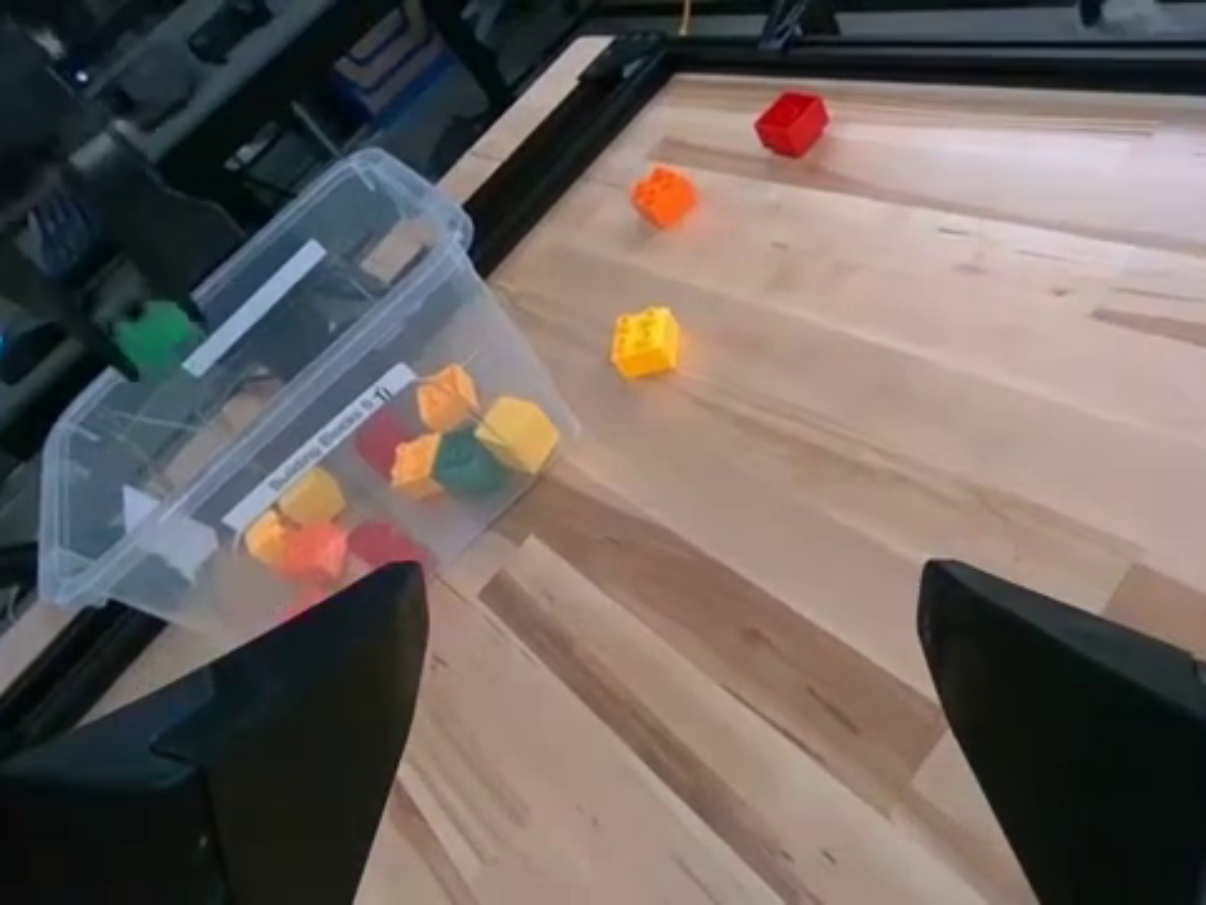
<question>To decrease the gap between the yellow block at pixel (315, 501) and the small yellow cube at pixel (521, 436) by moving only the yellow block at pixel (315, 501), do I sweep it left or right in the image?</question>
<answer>Right.</answer>
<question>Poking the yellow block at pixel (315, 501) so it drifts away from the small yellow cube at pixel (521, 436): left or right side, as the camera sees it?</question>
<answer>Right.</answer>
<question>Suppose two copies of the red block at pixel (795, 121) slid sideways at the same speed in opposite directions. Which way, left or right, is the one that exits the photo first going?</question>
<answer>Right.</answer>
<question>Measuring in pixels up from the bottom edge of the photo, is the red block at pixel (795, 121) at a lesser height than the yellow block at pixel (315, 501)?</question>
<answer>No.</answer>
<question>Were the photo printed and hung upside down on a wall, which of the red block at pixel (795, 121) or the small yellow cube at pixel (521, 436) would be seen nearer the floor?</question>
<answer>The red block.</answer>
